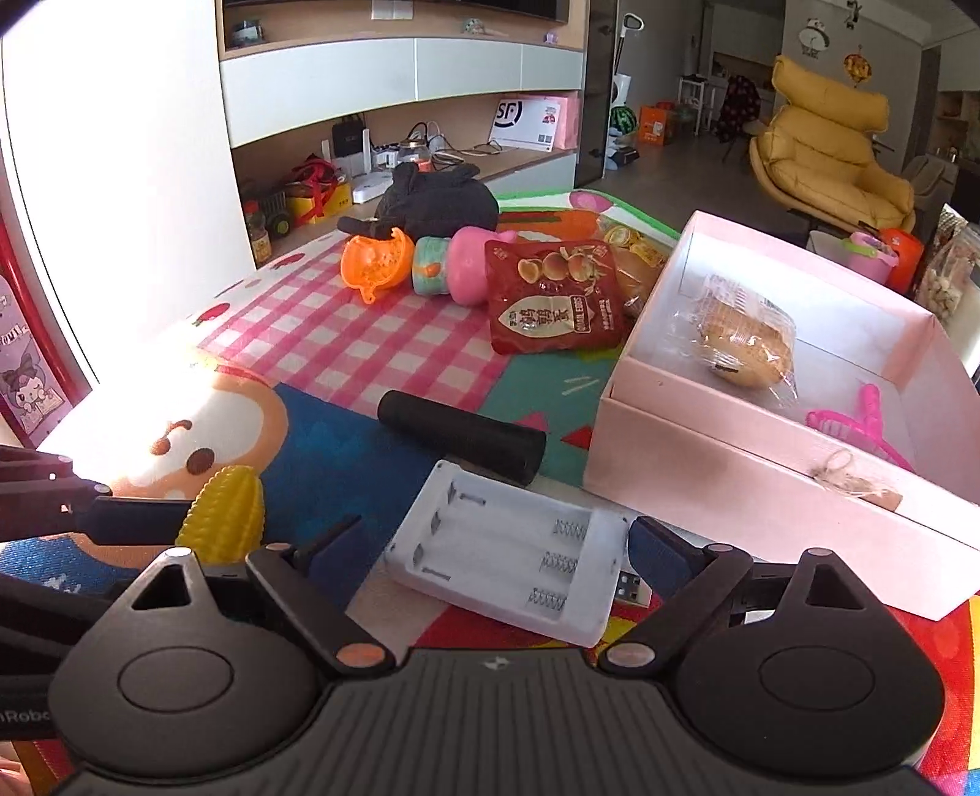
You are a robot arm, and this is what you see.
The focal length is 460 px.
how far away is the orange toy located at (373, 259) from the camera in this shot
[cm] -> 28.3 cm
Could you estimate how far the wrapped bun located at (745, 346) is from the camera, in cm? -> 21.1 cm
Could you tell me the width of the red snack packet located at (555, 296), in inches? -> 3.1 in
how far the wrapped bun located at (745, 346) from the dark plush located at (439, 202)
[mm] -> 214 mm
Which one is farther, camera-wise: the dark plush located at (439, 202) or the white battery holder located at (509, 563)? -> the dark plush
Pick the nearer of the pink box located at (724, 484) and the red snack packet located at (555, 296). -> the pink box
